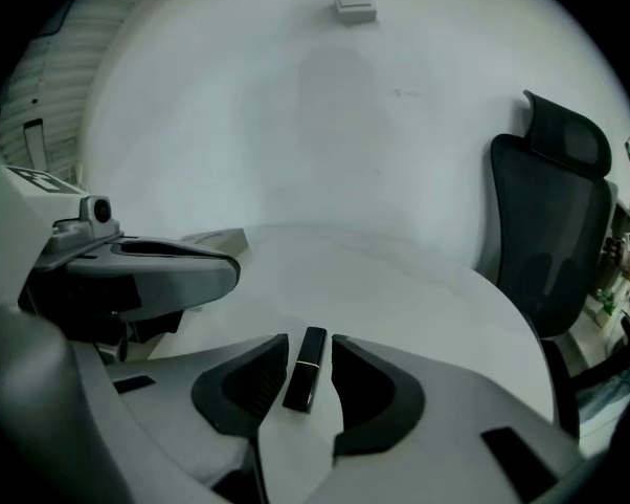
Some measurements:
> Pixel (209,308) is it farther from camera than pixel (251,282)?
nope
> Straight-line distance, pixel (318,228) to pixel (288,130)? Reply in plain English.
It's about 284 mm.
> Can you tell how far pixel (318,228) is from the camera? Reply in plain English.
It's about 446 mm away.
